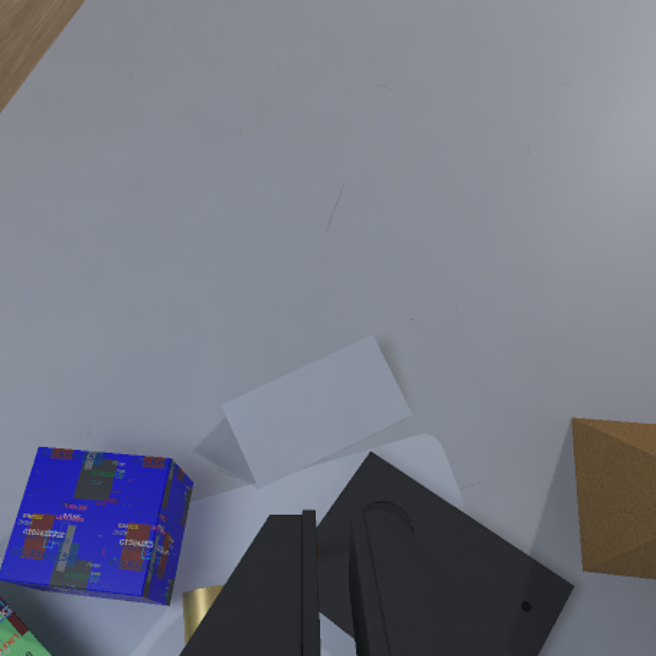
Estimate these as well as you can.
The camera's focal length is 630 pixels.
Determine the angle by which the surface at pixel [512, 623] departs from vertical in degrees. 90
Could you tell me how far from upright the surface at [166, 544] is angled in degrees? 0
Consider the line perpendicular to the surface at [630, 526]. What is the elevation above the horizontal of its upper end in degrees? 0
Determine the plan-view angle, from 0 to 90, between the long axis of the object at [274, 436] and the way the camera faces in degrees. 69
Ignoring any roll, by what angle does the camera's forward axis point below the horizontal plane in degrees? 61
